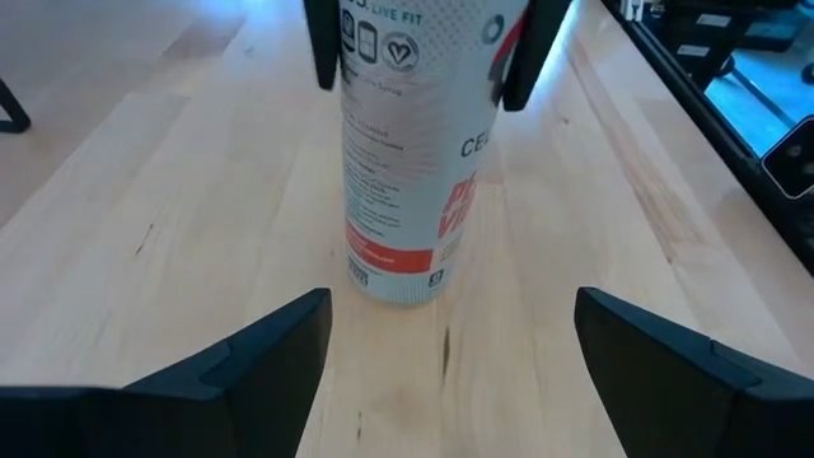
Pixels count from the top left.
<question>After img = np.fliplr(img), which side of the Arctic Vibe can @ (427, 48) is the black metal bar @ (15, 126) on, right or left?</question>
<answer>Right.</answer>
<question>Along the image's horizontal, which way should someone push the Arctic Vibe can @ (427, 48) to move it toward the black metal bar @ (15, 126), right or left?</question>
<answer>Left.</answer>
